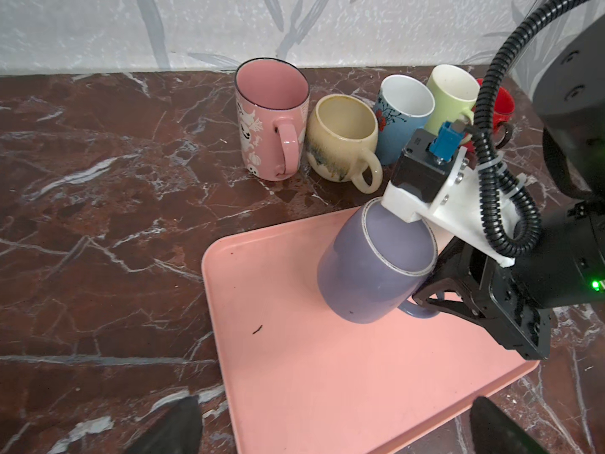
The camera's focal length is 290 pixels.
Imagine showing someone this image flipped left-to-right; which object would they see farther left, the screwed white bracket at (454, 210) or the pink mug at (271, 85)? The screwed white bracket
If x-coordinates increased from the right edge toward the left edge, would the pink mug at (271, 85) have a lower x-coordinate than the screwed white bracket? No
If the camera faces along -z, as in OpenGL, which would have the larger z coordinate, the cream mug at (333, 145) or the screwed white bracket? The screwed white bracket
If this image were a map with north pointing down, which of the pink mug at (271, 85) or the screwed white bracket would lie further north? The screwed white bracket
